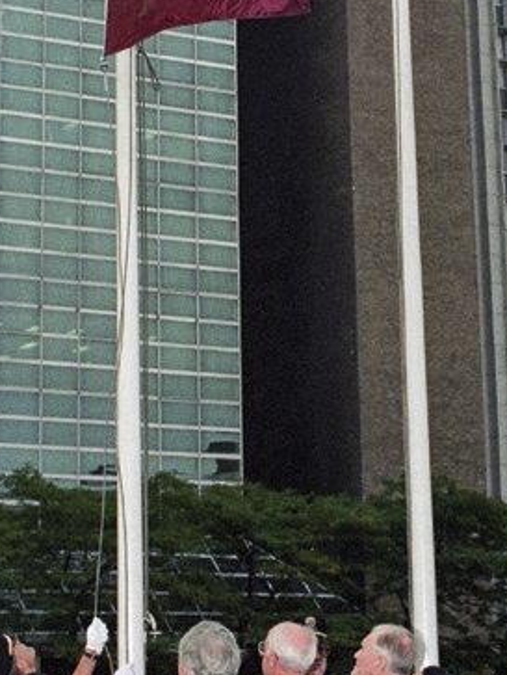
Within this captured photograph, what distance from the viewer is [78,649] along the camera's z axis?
48.2 m

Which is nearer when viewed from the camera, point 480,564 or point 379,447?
point 480,564

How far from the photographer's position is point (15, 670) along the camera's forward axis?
11.0 m

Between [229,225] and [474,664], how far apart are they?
1708 centimetres

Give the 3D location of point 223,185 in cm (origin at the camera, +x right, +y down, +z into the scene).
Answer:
(-103, -528, 6338)

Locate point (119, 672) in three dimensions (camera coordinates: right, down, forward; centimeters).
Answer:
(-85, 212, 1174)

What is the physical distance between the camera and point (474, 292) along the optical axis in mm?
69600

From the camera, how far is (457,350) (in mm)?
68756

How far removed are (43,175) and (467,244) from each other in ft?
59.1

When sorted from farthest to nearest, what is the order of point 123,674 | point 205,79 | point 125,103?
point 205,79
point 125,103
point 123,674

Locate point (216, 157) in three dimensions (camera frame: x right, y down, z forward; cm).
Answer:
(-129, -627, 6359)

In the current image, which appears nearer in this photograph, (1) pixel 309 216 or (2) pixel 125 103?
(2) pixel 125 103

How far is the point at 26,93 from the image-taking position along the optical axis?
60131 millimetres

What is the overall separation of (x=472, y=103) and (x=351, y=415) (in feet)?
48.0

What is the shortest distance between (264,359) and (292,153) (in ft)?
26.9

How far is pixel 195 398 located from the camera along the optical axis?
61.3 metres

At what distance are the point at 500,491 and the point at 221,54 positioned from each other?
63.1 ft

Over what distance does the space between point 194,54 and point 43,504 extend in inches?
810

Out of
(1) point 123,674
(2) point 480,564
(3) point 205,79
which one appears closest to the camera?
(1) point 123,674

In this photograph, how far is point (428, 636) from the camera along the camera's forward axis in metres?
16.1

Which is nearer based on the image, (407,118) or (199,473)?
(407,118)

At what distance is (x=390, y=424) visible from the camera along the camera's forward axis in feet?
216

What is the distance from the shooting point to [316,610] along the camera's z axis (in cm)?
5619
